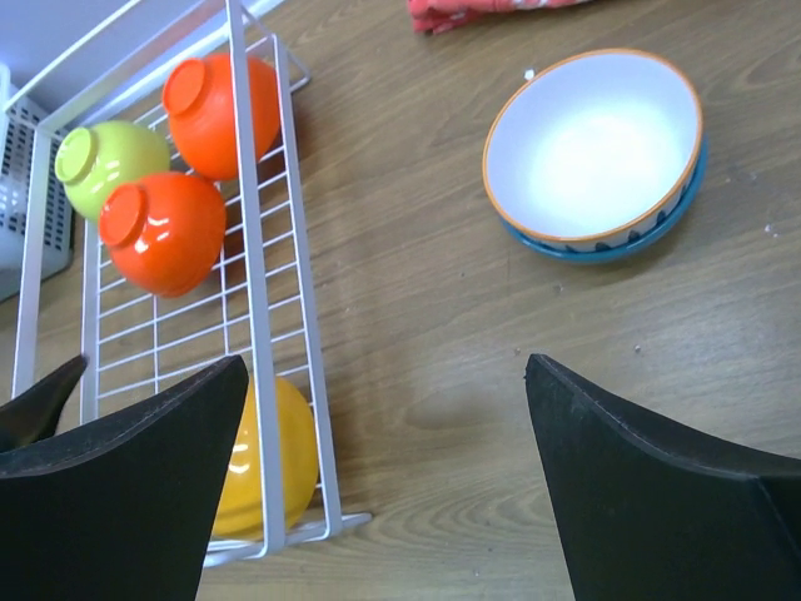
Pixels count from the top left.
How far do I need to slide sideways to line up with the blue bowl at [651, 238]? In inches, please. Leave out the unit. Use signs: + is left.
-5.3
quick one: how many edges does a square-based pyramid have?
8 edges
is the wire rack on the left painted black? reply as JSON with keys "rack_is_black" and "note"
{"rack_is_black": false, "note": "the wire rack is white"}
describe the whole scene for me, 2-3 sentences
A white wire rack holding colourful rounded bowls stands on the left of a wood-grain surface. To the right is a bowl with a white inside, an orange rim and a blue outer part, and a bit of red patterned cloth shows at the top edge. Dark gripper fingers poke in from the bottom.
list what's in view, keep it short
wire rack, several bowls, red patterned cloth, grey perforated basket, gripper fingers, wood-grain surface
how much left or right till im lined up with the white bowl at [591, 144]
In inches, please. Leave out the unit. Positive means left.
-4.3
